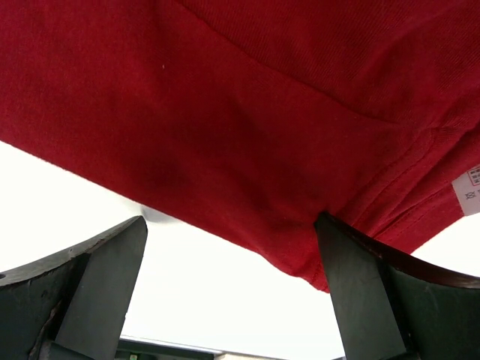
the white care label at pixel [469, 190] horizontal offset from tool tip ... Right 0.103 m
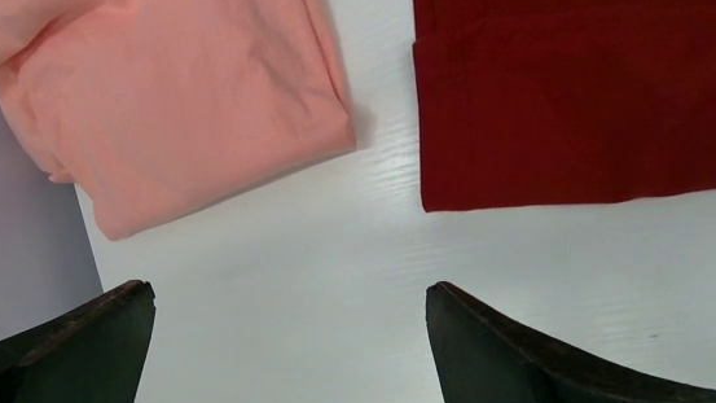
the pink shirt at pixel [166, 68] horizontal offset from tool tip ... Left 0.075 m
